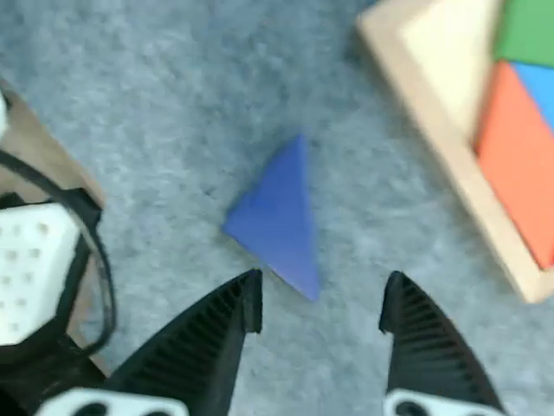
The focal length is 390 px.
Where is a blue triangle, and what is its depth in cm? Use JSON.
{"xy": [280, 216], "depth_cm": 14.8}
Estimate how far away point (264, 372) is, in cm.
16.8
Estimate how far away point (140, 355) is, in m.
0.086
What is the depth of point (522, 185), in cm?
13.9
